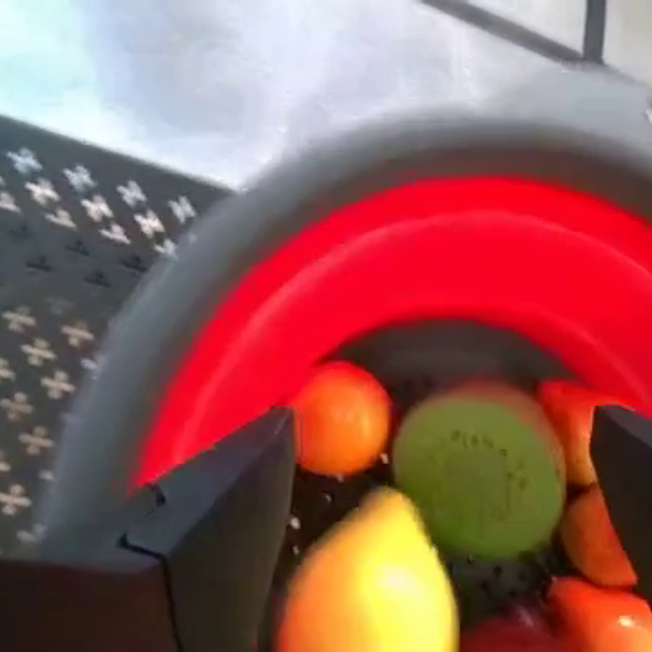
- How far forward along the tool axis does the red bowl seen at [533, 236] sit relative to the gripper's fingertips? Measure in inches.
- 2.4 inches
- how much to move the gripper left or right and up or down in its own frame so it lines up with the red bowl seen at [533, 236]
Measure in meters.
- 0.026 meters right and 0.022 meters up
